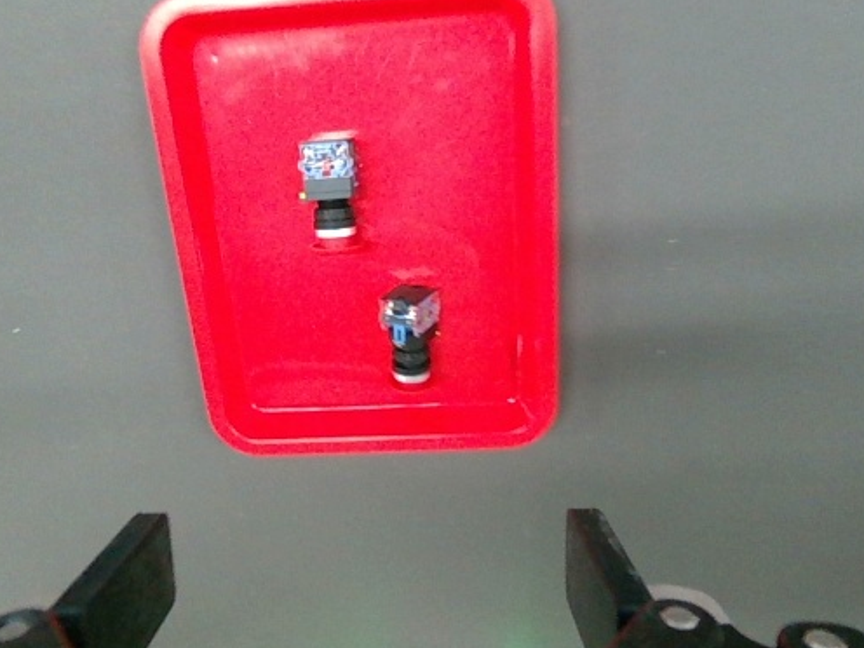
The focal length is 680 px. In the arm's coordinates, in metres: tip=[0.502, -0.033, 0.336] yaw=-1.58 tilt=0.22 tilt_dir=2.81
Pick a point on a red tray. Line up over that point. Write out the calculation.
Red tray: pixel (434, 61)
Going straight down, the gripper lands at: (433, 246)
Error right in the image: about 0.002 m
Error up in the image: about 0.127 m
Image right, in the arm's axes = (cos(yaw), sin(yaw)) = (cos(-1.58), sin(-1.58)) = (-0.009, -1.000)
Image up, in the arm's axes = (-sin(yaw), cos(yaw)) = (1.000, -0.009)
Move = error right * image right + error up * image up = 0.002 * (-0.009, -1.000) + 0.127 * (1.000, -0.009) = (0.127, -0.003) m
Goal = tip + move = (0.502, -0.033) + (0.127, -0.003) = (0.629, -0.036) m
Distance to move = sqrt(0.127^2 + (-0.003)^2) = 0.127 m
Lined up already (within 0.02 m)? 0.127 >= 0.02, so no
